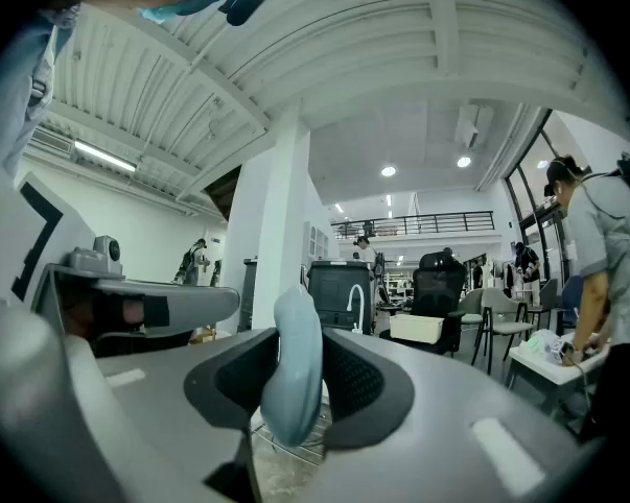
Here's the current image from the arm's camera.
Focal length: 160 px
Input: I'd like to know how much farther point 416,218 is than point 253,125 from where the camera is. (Unit: cm)
Output: 410 centimeters
Input: I need to know which is nearer the camera, point 418,211 or point 213,355.
Output: point 213,355
Input: When you look at this picture and think about how far things are from the camera, which would you say is nearer, point 392,209 or point 264,162?
Output: point 264,162
